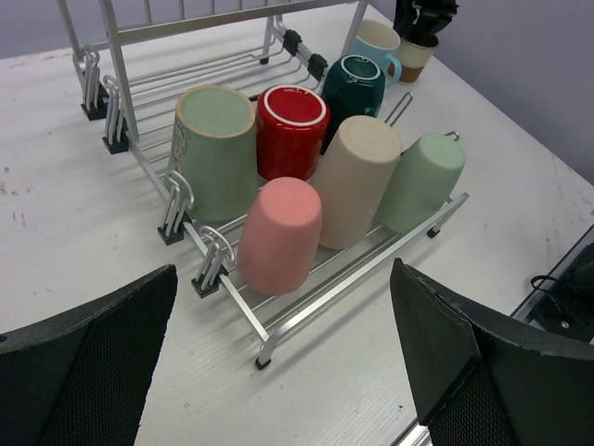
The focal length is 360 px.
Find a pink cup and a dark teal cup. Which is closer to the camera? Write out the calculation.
Pink cup: pixel (279, 241), depth ≈ 29.7 cm
Dark teal cup: pixel (354, 88), depth ≈ 40.5 cm
Compare the depths: 29.7 < 40.5
Answer: pink cup
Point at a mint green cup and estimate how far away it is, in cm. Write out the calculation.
Pixel: (428, 171)
Endpoints: (395, 231), (446, 137)
Apparent size = √((446 - 395)² + (231 - 137)²) = 107 px
Real size ≈ 12.1 cm
Distance = focal length × real size / apparent size = 360 × 12.1 / 107 = 40.7 cm
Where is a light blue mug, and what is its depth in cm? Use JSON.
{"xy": [376, 42], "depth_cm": 61.1}
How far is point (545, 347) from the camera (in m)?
0.066
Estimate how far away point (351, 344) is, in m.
0.403
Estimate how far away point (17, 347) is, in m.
0.068
